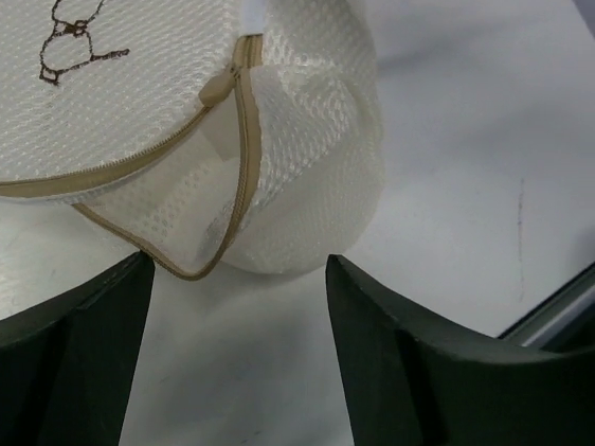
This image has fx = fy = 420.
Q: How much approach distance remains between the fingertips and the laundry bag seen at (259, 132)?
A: Approx. 0.037 meters
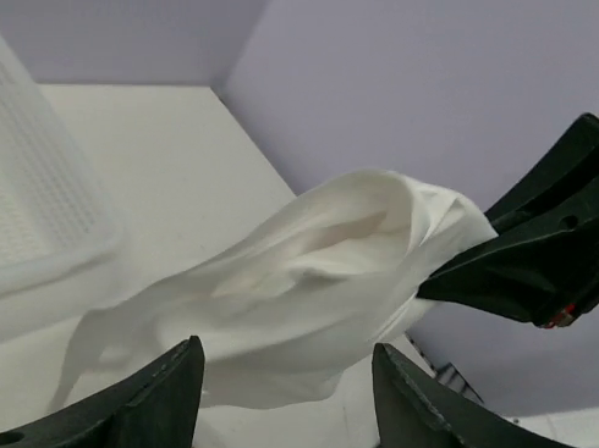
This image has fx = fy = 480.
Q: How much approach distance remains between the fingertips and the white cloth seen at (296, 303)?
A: Approx. 0.044 meters
